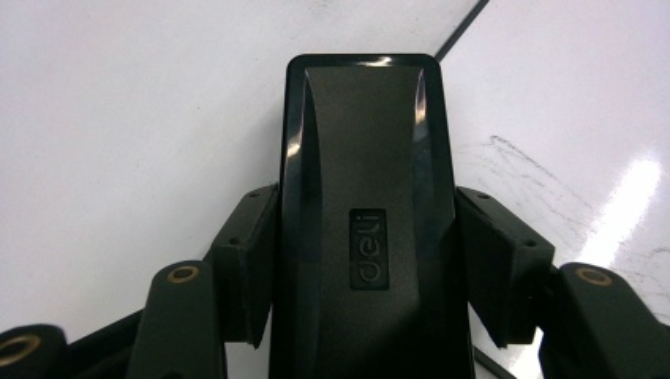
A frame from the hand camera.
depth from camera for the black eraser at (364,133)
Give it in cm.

8.9

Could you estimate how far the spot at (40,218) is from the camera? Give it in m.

0.142

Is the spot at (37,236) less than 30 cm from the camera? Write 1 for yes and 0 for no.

1

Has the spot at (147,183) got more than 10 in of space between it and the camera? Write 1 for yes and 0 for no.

0

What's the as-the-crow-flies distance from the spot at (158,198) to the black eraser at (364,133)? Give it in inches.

3.8

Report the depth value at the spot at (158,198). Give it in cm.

13.9

